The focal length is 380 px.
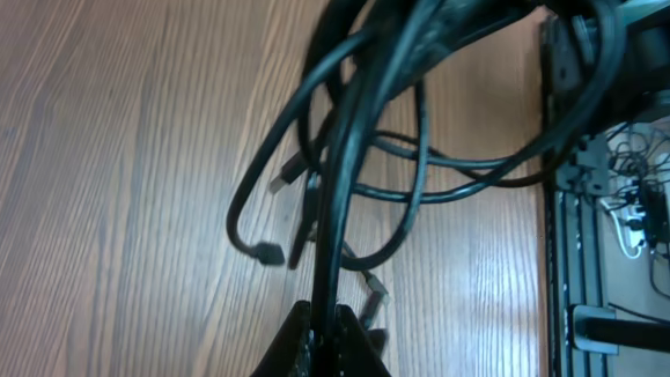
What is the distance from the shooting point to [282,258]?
0.393 m

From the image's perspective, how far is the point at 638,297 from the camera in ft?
4.641

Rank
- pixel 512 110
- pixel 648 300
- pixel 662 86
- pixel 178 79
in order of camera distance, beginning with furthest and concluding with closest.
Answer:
1. pixel 648 300
2. pixel 512 110
3. pixel 178 79
4. pixel 662 86

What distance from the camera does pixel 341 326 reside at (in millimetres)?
78

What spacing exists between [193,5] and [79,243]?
0.303 m

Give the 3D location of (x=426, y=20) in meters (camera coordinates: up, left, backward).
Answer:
(0.043, -0.023, -0.096)

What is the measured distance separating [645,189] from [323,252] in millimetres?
1877

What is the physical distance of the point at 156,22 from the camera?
17.30 inches

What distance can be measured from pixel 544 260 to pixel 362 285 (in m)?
0.219

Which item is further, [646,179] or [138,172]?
[646,179]

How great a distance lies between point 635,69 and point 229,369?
1.540ft

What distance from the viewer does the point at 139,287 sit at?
1.192 ft

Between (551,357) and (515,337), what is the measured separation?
42mm

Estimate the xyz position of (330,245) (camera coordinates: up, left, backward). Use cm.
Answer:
(-1.3, 0.1, -8.5)

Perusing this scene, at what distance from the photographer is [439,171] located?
0.449 meters

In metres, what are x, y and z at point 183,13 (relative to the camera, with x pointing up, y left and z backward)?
(0.211, 0.183, -0.448)

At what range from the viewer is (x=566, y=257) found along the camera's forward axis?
1.398 ft

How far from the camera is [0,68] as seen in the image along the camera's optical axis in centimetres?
39.6

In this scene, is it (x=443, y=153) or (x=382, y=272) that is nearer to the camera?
(x=382, y=272)

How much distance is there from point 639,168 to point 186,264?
5.826ft

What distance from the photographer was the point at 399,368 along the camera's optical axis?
1.259 ft

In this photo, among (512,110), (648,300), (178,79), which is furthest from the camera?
(648,300)
